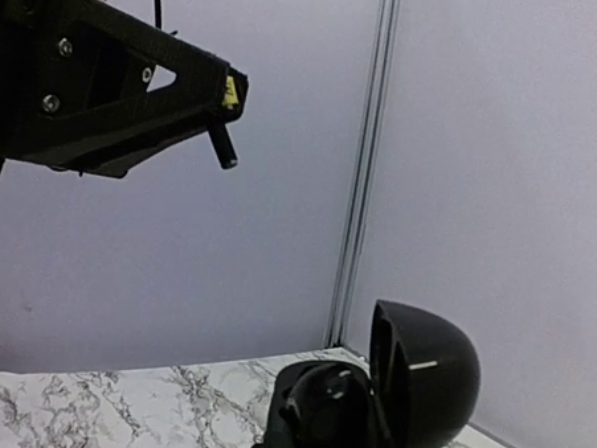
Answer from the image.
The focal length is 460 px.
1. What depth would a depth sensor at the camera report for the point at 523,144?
About 64.8 cm
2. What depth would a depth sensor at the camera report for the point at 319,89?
About 87.9 cm
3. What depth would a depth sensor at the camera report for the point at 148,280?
About 75.9 cm
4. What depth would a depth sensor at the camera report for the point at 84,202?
About 67.8 cm
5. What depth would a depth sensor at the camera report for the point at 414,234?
About 83.3 cm
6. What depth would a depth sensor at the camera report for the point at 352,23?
About 89.1 cm
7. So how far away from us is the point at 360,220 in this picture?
About 96.2 cm
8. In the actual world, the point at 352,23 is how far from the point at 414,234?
About 45.9 cm
